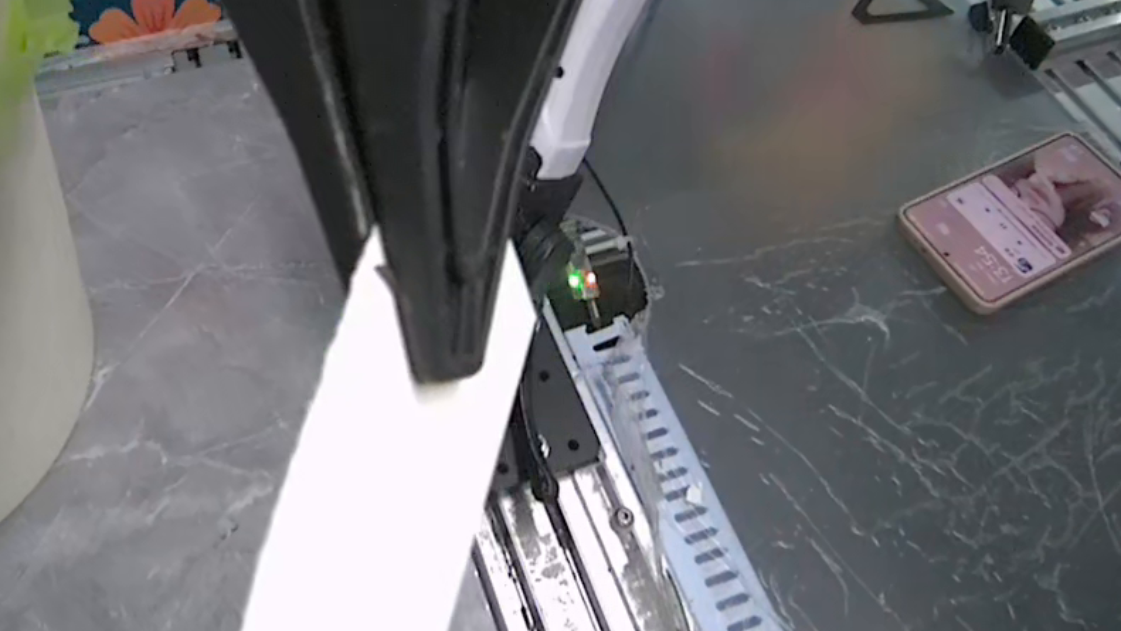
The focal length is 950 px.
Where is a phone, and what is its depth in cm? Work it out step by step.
Location: (1053, 206)
Edge pixels: (1000, 163), (1061, 274)
Apparent size = sqrt((1061 - 1000)^2 + (274 - 163)^2) = 127 px
True size ≈ 7.8 cm
Distance = focal length * true size / apparent size = 950 * 7.8 / 127 = 58.3 cm
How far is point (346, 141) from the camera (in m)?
0.120
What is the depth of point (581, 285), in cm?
56.9
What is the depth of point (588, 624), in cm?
45.8
